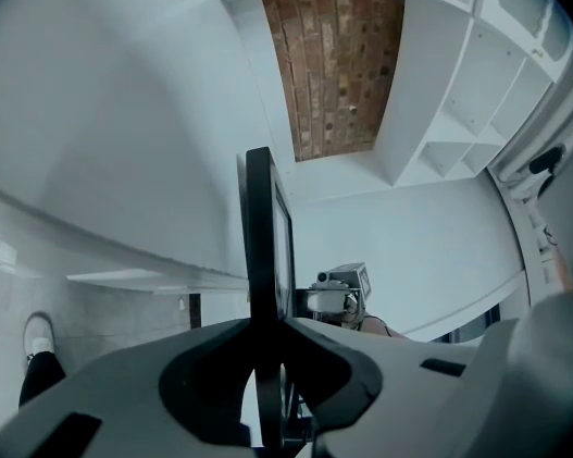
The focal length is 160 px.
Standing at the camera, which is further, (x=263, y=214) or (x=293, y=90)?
(x=293, y=90)

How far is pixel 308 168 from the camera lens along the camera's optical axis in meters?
0.801

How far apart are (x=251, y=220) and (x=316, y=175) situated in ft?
2.435

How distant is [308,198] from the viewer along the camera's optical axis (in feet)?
2.426

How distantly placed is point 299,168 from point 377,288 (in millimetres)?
775

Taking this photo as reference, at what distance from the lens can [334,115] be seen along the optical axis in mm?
666

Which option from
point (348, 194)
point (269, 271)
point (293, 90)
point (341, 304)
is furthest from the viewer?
point (348, 194)

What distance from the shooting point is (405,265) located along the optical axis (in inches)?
32.89

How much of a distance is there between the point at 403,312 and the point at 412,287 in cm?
15.0

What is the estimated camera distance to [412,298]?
78.9 cm

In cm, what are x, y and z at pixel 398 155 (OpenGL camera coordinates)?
(46.8, 30.5, -59.1)

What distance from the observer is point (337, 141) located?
2.691 ft

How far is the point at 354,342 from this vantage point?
62 millimetres

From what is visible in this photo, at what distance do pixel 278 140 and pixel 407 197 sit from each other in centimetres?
68.8

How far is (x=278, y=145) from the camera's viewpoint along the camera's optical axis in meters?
0.672

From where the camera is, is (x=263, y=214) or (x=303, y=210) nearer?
(x=263, y=214)

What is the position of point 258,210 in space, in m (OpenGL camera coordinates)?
(-0.018, 0.012, -0.103)

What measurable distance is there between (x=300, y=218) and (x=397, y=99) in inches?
25.01

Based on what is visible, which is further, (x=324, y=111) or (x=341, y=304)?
(x=324, y=111)

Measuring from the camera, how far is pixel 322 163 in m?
0.800

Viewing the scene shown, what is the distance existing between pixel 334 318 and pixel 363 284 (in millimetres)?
79

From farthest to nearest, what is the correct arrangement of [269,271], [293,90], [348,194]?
[348,194], [293,90], [269,271]

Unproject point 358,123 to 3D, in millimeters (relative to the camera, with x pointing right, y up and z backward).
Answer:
(362, 519, -712)
